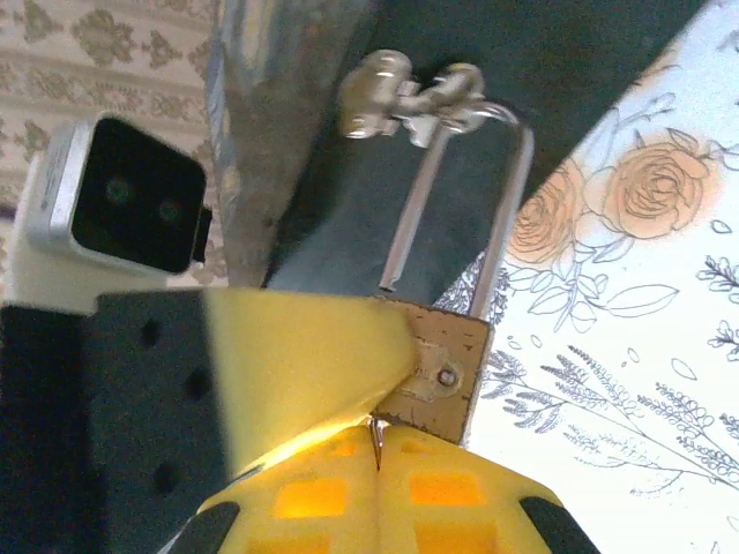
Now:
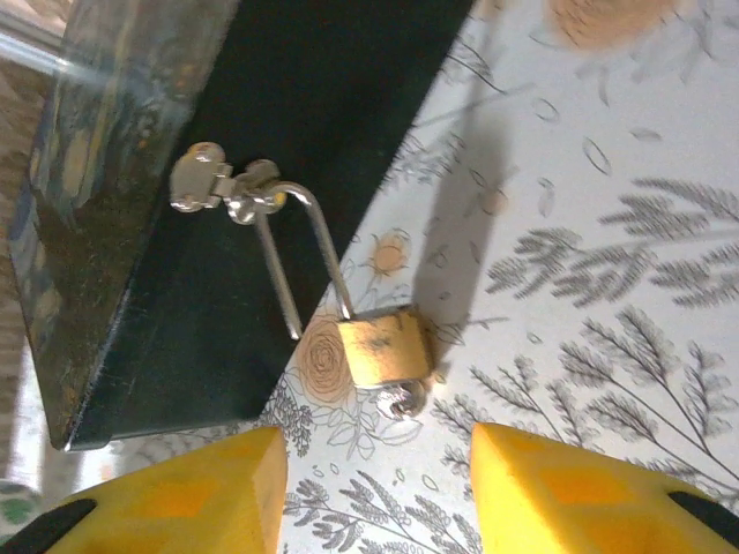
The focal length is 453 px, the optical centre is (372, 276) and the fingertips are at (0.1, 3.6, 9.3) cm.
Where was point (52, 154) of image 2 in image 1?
[234, 5]
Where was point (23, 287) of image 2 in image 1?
[215, 149]
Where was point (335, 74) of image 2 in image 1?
out of view
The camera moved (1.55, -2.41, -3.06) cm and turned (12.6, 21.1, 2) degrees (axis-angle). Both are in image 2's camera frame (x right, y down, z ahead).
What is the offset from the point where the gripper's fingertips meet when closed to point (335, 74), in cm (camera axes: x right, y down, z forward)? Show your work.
In image 1: out of view, so can't triangulate
Depth by eye ≈ 15.1 cm
Right of the camera = (x - centre x) × depth / focal length = (335 - 372) × 15.1 / 453 = -1.2 cm
Down from the camera = (y - centre y) × depth / focal length = (74 - 276) × 15.1 / 453 = -6.7 cm
From the fingertips = (right, down, depth) - fingertips = (-1.2, -6.7, 15.1) - (0.1, 3.6, 9.3) = (-1.3, -10.3, 5.8) cm
Between the fingers? no
